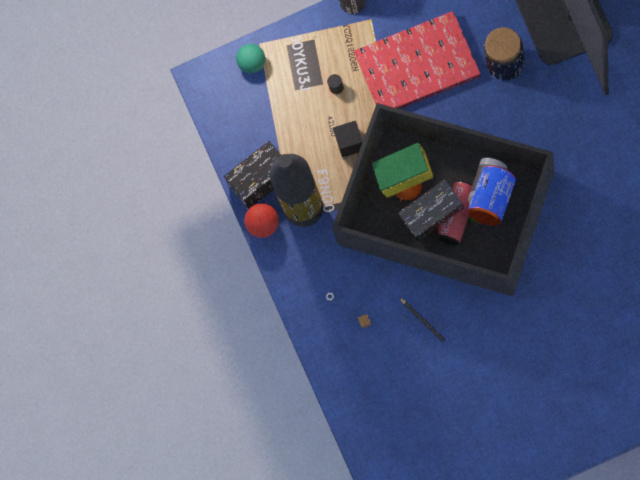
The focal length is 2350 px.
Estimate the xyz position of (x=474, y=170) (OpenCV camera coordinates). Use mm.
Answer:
(339, -152, 5154)

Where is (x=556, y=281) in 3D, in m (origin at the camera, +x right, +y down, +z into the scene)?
(0.509, 0.089, 5.058)

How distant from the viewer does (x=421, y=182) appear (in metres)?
5.075

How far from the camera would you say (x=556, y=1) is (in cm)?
524.5

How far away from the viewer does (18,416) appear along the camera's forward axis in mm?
5748

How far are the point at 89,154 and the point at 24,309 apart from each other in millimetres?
430

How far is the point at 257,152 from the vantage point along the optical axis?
16.927 ft

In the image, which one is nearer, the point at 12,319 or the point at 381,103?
the point at 381,103

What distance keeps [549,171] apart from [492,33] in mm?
333

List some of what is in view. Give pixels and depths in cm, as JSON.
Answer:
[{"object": "book", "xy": [417, 62], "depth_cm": 523.0}, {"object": "ball", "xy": [250, 58], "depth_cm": 523.4}]

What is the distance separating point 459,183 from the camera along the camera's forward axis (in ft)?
16.719

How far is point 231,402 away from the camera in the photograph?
5.692 metres

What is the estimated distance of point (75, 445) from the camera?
570.7 centimetres

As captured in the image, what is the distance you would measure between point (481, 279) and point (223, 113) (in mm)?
719

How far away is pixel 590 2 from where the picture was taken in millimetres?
4747

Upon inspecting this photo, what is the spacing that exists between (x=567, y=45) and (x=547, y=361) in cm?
72.2

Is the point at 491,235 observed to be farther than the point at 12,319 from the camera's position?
No

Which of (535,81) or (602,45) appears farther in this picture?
(535,81)
